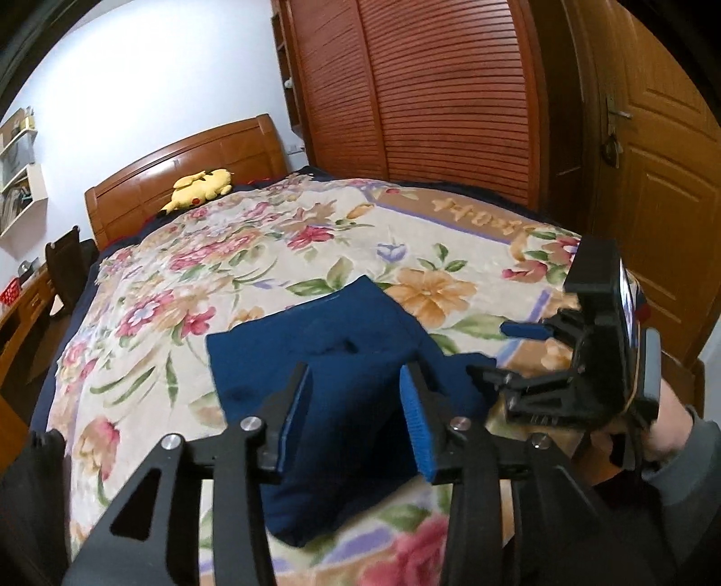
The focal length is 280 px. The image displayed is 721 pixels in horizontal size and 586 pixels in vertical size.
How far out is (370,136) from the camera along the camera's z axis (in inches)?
43.31

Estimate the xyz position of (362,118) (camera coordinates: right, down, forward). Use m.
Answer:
(0.017, -0.827, 1.078)

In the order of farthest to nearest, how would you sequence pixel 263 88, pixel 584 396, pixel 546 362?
1. pixel 263 88
2. pixel 546 362
3. pixel 584 396

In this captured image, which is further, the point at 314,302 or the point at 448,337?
the point at 314,302

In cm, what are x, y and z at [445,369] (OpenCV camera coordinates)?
(8.7, 7.0, 26.2)

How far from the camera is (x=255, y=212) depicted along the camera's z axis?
1155 mm

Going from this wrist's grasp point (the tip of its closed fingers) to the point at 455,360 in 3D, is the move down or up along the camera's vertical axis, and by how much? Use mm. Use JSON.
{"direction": "down", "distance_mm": 28}

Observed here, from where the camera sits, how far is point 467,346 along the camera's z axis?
34.5cm

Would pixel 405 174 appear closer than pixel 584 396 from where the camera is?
No

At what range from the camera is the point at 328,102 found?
1219 millimetres

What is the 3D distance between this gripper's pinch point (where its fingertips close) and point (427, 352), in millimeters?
191

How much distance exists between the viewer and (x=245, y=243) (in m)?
0.824

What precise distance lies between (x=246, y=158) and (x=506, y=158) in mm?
1633

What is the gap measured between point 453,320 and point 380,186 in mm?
612

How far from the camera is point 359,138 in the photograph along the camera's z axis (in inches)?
46.12

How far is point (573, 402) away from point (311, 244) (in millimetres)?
664

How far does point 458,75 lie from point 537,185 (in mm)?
420

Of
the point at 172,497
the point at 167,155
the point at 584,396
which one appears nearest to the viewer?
the point at 172,497

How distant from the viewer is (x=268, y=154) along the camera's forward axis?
1694 millimetres

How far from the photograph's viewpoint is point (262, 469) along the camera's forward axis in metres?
0.061

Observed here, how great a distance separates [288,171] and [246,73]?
89.4 cm

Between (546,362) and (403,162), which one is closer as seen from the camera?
(546,362)

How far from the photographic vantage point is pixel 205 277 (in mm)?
683

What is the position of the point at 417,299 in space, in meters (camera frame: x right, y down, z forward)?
(0.095, 0.000, 0.448)

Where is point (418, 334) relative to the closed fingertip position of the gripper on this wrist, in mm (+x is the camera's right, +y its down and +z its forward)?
(77, 10, 215)

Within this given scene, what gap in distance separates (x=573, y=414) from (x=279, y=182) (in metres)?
1.770

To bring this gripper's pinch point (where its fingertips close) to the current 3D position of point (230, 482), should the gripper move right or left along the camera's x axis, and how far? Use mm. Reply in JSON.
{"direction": "left", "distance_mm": 31}
